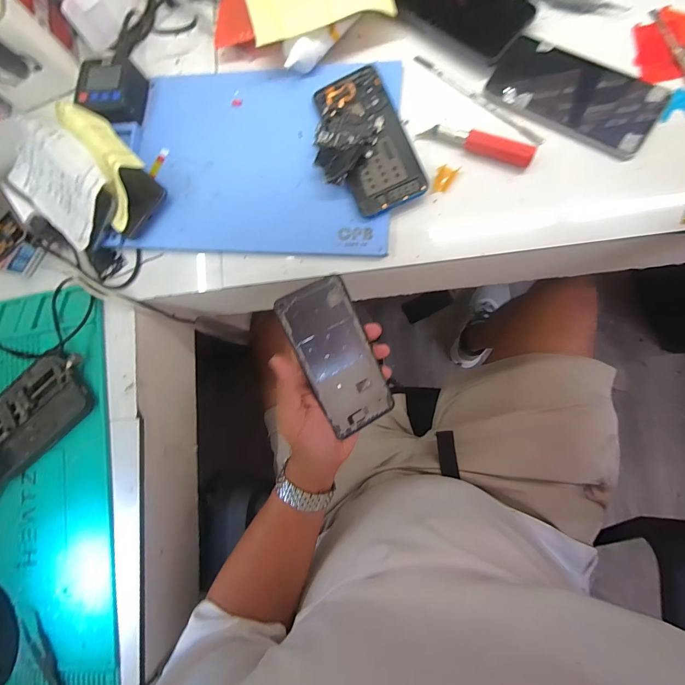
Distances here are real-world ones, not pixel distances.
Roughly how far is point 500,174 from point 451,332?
2.550ft

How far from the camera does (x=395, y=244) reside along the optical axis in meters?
0.358

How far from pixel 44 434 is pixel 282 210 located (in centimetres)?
37.3

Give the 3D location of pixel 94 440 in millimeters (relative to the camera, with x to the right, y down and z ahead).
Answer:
(-283, 112, 387)

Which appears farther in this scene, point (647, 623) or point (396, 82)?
point (396, 82)

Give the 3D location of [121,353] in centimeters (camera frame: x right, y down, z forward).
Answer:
(-26.0, 1.3, 40.0)

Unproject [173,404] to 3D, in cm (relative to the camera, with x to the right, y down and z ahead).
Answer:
(-22.3, 8.1, 45.0)

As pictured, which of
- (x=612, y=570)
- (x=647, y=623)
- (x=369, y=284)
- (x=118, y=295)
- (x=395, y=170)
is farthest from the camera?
(x=612, y=570)

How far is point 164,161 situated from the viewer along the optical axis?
40.3 cm

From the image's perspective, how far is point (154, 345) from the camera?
42.6 centimetres

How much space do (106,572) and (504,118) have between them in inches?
25.40

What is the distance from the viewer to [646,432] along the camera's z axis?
889 millimetres

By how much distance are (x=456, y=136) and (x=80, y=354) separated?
18.85 inches

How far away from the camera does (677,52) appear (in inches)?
12.83

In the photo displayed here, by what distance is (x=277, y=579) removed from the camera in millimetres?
382

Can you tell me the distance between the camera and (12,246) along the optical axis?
397 mm

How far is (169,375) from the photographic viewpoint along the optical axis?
17.60 inches

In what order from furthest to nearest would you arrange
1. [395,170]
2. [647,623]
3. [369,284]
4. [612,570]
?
[612,570], [369,284], [395,170], [647,623]

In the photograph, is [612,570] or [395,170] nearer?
[395,170]

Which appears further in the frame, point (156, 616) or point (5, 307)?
point (5, 307)

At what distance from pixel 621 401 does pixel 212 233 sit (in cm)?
106.0

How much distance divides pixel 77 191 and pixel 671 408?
138.3 centimetres

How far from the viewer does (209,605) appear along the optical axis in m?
0.362
